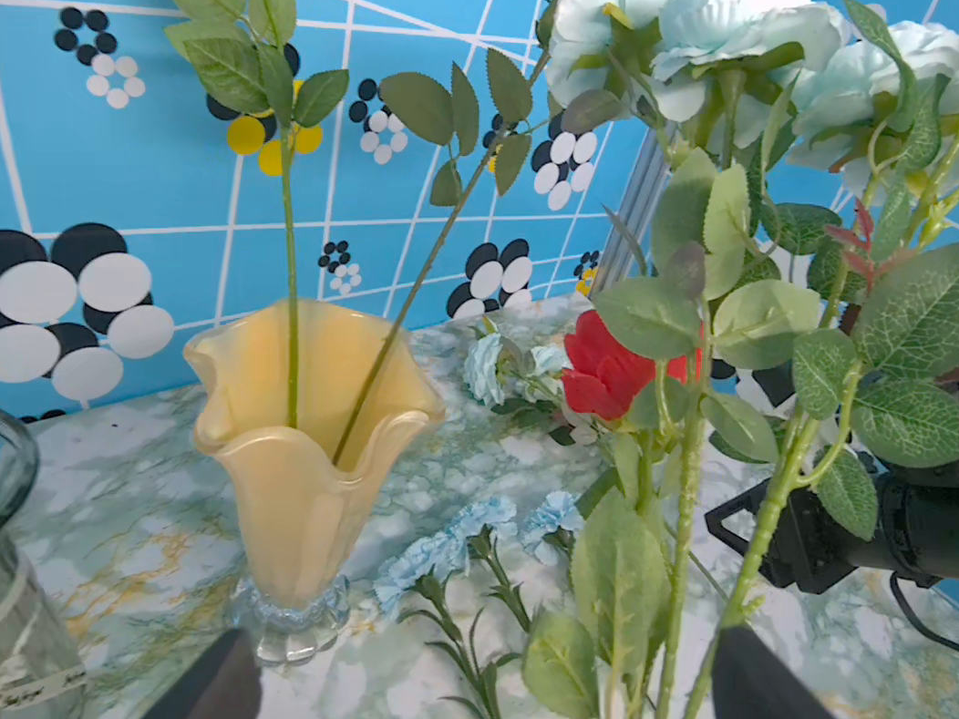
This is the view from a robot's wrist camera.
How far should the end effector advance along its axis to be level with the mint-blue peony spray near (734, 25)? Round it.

~19 cm

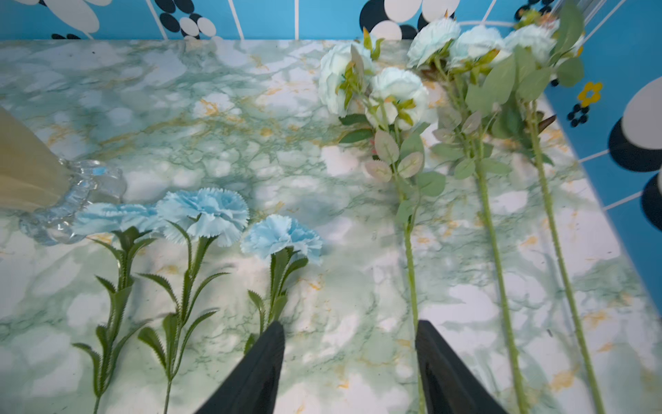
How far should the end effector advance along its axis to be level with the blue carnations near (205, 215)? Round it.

~11 cm

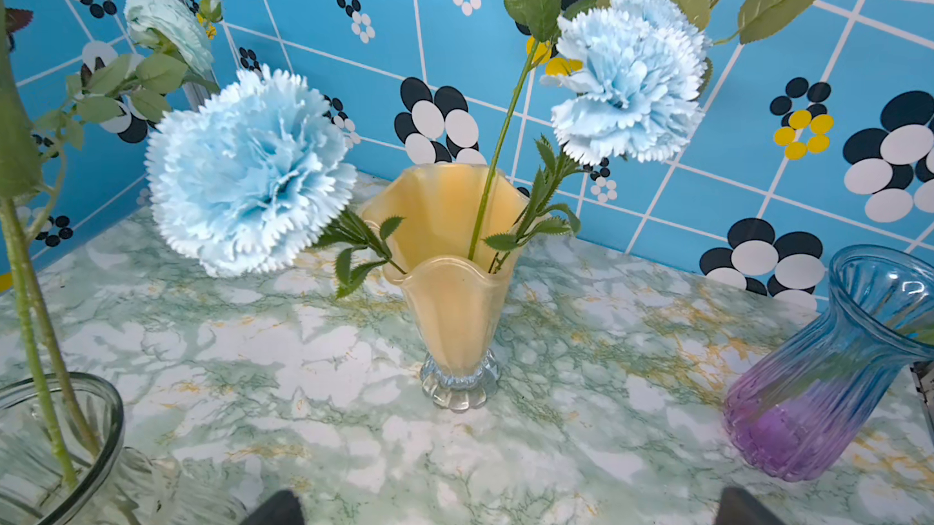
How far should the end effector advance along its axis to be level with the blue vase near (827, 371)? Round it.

~23 cm

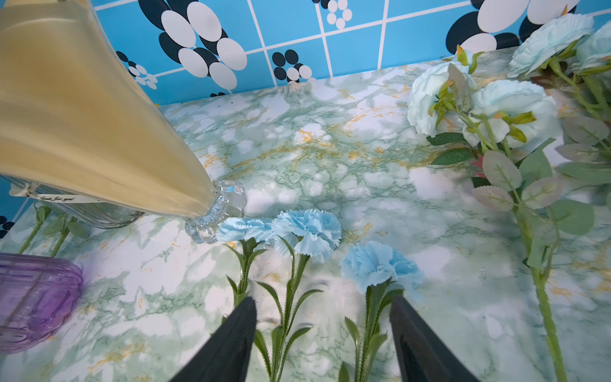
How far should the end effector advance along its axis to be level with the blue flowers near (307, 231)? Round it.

~10 cm

